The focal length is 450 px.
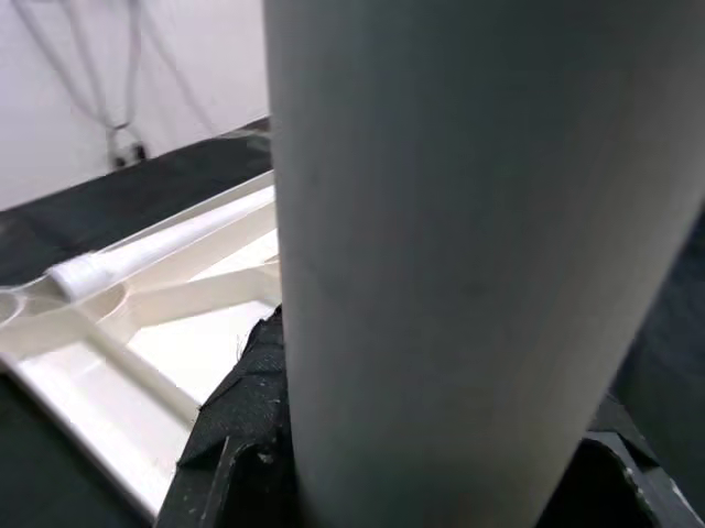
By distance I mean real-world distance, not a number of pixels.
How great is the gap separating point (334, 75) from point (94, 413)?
0.30m

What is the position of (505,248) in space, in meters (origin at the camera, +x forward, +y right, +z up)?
(0.045, 0.015, 0.001)

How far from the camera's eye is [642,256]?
0.154 feet

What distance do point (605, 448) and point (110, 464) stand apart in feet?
0.86

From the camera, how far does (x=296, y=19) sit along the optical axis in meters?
0.04

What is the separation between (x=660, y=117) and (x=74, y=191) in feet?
2.08

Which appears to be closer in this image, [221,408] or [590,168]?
[590,168]

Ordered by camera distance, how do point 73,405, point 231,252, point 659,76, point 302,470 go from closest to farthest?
point 659,76
point 302,470
point 73,405
point 231,252

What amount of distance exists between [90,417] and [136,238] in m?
0.15

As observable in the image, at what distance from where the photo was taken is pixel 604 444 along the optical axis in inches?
2.38

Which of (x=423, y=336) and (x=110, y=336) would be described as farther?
(x=110, y=336)

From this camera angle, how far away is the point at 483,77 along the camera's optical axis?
40 mm

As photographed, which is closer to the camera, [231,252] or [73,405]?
[73,405]

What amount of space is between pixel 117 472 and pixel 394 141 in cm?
26.8

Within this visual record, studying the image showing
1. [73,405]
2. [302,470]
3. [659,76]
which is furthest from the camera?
[73,405]

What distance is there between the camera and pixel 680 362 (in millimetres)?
334

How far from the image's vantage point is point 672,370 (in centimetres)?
32.8

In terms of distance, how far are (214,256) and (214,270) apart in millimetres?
13

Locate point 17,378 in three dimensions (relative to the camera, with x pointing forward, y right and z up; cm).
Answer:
(29.8, -22.3, -8.0)

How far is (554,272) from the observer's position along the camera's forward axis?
46 millimetres

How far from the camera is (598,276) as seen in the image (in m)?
0.05

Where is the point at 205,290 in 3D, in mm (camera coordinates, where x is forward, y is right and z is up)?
(352, -115, -26)

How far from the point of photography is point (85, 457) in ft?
0.85
